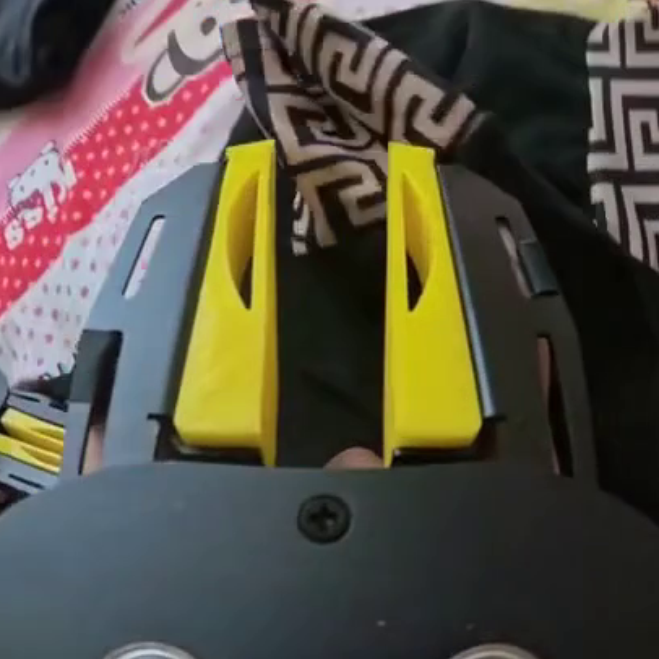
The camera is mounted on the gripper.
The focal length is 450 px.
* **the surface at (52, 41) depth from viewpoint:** 36.2 centimetres
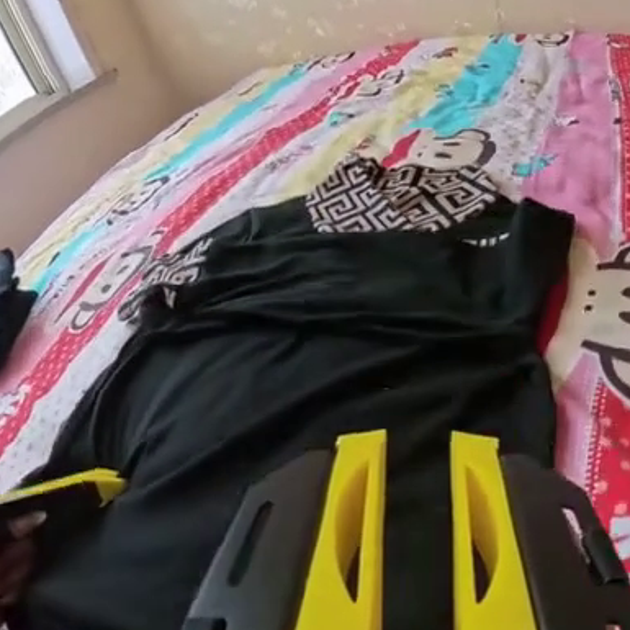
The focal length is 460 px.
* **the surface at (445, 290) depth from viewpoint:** 39.5 centimetres
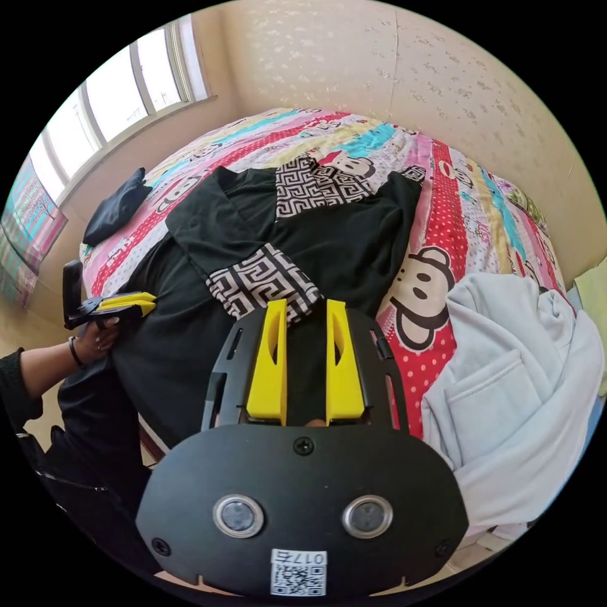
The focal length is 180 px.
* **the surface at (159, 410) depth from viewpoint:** 16.5 centimetres
